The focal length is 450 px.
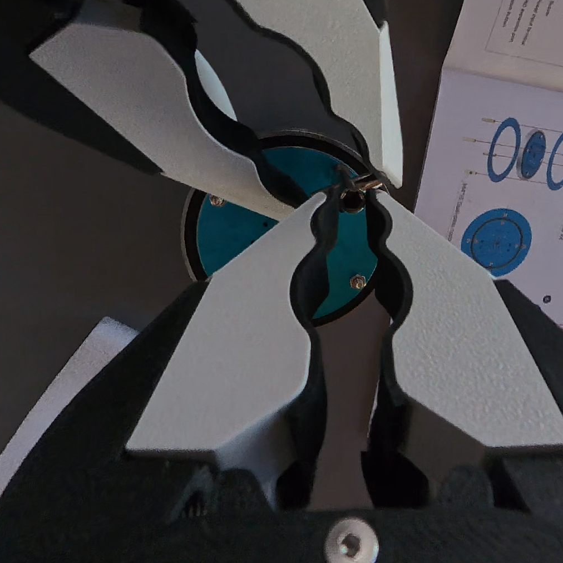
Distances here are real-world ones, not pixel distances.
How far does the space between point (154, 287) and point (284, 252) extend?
146mm

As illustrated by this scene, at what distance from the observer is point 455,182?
210mm

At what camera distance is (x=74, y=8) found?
10.1 centimetres

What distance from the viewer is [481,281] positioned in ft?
0.29

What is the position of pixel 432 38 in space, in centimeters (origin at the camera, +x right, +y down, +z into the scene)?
(6.9, -11.1, 18.4)

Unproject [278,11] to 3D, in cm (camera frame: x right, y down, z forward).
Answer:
(0.0, -6.4, 10.1)

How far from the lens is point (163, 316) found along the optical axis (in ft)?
0.31

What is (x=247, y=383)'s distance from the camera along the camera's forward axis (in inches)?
3.06

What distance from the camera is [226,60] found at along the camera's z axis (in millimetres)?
192

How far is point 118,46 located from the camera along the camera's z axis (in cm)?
10.4

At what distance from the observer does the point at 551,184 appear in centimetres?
20.8

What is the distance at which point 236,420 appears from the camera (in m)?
0.07

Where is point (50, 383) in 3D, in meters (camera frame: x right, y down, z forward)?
(-0.113, 0.049, 0.260)
